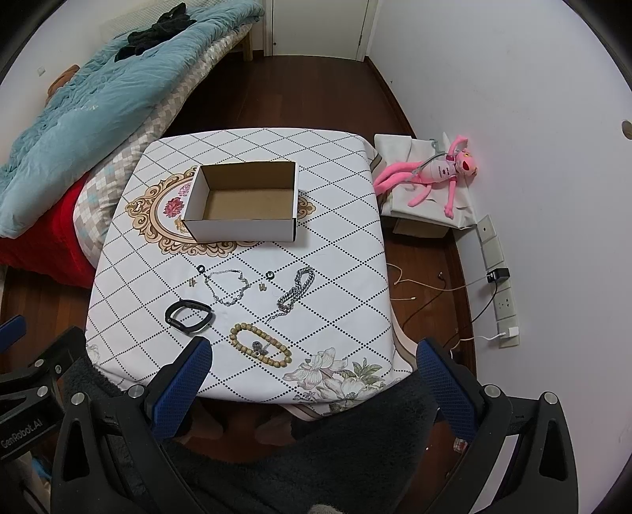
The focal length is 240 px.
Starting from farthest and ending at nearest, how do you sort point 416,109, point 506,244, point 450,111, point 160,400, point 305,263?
point 416,109
point 450,111
point 506,244
point 305,263
point 160,400

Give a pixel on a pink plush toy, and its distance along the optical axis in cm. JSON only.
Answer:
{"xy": [434, 174], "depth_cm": 77.1}

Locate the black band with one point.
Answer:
[187,316]

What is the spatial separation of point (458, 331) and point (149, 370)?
0.978m

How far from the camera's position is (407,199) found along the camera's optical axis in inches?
30.60

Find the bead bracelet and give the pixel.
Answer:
(259, 344)

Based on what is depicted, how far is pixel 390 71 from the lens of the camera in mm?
1252

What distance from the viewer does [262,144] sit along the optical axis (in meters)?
0.490

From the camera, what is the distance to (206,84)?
1.327 meters

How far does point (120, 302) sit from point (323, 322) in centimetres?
36.7

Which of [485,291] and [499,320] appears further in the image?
[485,291]

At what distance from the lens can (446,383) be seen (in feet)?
0.258

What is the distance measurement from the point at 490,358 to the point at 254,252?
31.57 inches

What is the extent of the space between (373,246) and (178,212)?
371 millimetres

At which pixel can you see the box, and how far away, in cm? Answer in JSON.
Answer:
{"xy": [243, 229], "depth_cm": 36.0}

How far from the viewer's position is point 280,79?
1.382 metres

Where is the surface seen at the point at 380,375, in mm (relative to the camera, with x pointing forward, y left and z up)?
(337, -101, -162)

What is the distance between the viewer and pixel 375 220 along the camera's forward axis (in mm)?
436

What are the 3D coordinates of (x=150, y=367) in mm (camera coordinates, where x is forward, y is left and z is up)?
(305, 265, -160)

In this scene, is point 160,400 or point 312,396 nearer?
point 160,400

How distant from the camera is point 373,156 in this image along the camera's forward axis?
0.581 m
